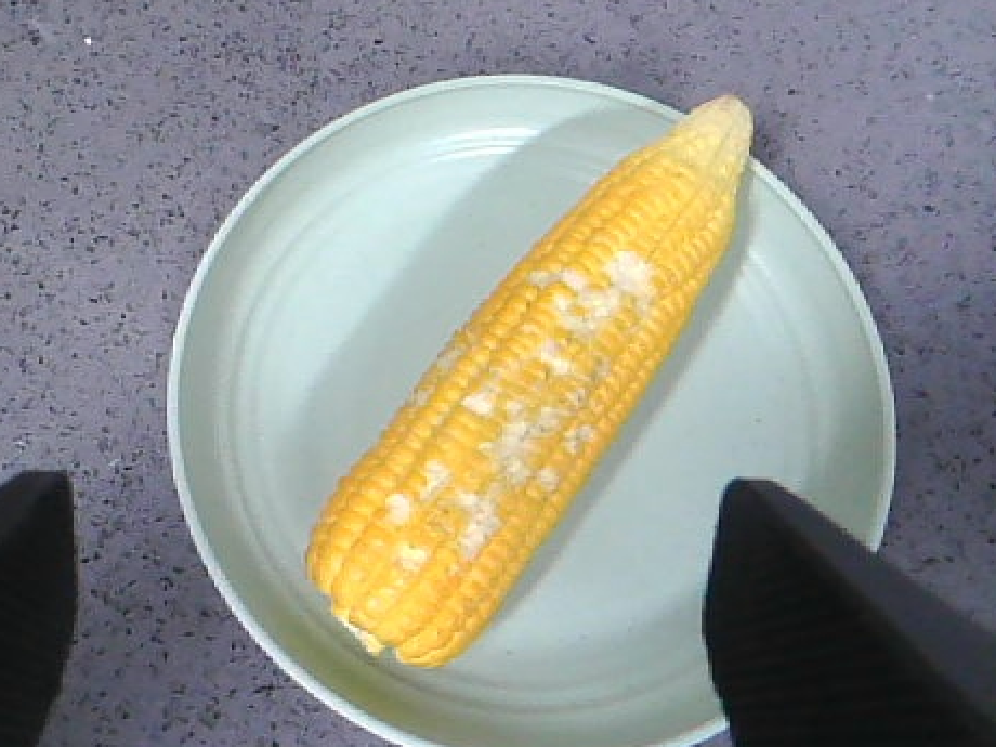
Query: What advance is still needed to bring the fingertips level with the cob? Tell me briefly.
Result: 129 mm more.
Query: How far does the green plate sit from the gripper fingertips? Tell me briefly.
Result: About 200 mm straight-line.
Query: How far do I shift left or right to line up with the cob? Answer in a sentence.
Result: It's 32 mm to the right.
